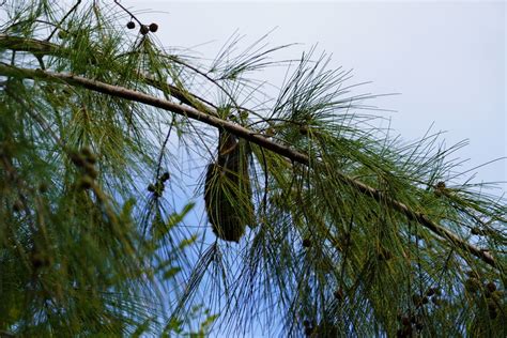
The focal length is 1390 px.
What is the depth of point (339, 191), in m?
2.049
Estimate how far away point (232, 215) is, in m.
2.198
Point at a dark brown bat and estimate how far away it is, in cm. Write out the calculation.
Location: (229, 189)
Edges: (229, 134), (229, 241)
Apparent size = 241 - 134 = 107 px
True size: about 17.0 cm
Depth = focal length * true size / apparent size = 1390 * 17.0 / 107 = 220.8 cm
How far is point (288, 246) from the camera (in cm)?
215.0
